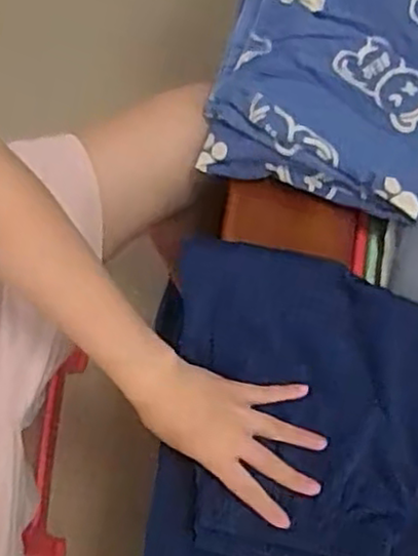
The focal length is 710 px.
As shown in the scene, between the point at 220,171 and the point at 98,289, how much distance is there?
223 mm

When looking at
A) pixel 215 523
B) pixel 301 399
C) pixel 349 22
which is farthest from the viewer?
pixel 349 22

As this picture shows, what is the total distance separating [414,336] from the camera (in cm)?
60.2

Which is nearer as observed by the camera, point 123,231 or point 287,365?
point 287,365

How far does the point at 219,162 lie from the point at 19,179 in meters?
0.253

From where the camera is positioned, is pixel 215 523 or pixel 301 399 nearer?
pixel 215 523

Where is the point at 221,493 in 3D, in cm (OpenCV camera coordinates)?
(1.0, 16.7, 53.3)

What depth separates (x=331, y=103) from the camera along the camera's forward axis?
64.4 centimetres

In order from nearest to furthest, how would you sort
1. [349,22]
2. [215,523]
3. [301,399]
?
1. [215,523]
2. [301,399]
3. [349,22]

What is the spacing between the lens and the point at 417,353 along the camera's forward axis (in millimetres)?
600

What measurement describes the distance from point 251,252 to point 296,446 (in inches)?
6.49

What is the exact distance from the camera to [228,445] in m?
0.531

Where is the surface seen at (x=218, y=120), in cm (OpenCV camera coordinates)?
(0.8, -13.8, 65.2)

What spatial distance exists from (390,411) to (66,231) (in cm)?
31.1

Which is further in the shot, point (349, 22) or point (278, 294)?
point (349, 22)

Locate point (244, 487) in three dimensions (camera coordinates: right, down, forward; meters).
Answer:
(0.028, 0.162, 0.533)

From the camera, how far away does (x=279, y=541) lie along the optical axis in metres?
0.535

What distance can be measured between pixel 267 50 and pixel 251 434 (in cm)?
34.3

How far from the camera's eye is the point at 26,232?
43.7 cm

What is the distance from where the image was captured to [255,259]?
23.62 inches

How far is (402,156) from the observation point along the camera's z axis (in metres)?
0.629

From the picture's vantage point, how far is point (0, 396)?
576mm

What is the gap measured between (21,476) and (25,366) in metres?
0.094
